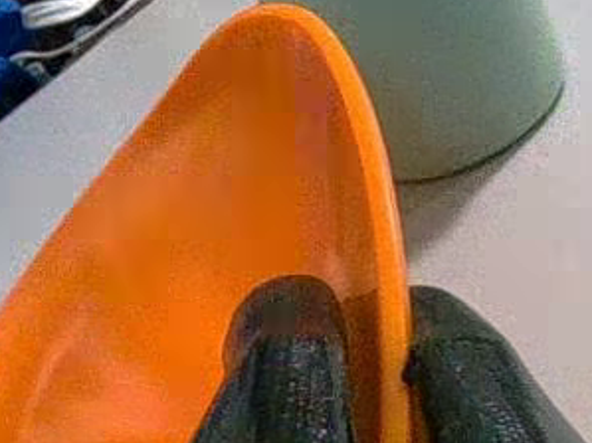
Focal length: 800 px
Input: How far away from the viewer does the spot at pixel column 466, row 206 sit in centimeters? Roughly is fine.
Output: 24
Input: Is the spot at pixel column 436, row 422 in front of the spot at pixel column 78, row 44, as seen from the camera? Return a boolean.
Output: True
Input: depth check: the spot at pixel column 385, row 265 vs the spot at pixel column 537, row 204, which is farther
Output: spot at pixel column 537, row 204
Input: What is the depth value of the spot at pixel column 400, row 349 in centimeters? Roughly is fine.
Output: 8
